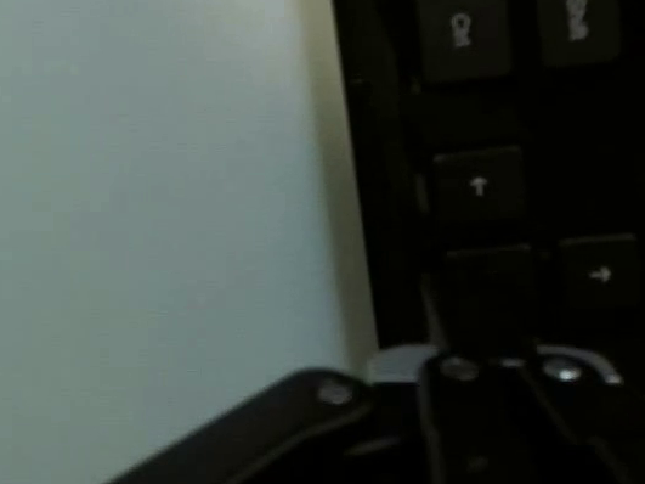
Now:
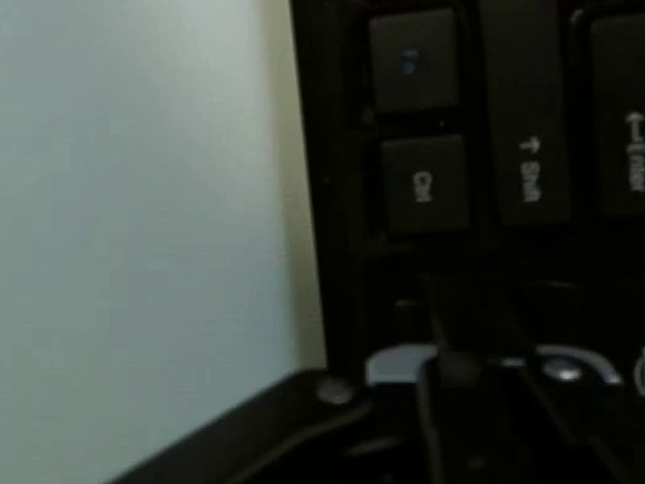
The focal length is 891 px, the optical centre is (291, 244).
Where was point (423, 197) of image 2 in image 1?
[461, 41]
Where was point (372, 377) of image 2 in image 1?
on the gripper
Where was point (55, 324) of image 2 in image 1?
[73, 204]
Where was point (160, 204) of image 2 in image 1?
[177, 71]
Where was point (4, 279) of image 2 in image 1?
[16, 159]
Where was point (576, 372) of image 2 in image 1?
on the gripper
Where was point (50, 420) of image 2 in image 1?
[74, 304]
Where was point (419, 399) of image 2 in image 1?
on the gripper
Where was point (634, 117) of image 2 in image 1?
out of view
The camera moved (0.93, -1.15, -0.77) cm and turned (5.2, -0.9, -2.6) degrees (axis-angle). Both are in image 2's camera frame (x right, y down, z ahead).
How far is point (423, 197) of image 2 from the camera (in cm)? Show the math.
In image 1: (461, 41)
Lens distortion: small
Without the rotation = (461, 41) rotated by (-5.2, 0.9, 2.6) degrees = (480, 132)
Parallax in y = 132 − 197 = -65 px
Pixels from centre = 132 − 244 = -112 px
Depth = (focal length × move down − pixels from centre × move ahead) / parallax = (891 × (-1.15) − (-112) × (-0.77)) / (-65) = (-1024.65 − 86.24) / (-65) = -1110.89 / (-65) = 17.1 cm
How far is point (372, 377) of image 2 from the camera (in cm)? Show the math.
In image 1: it moves with the camera, so can't triangulate
Depth ≈ 16.6 cm
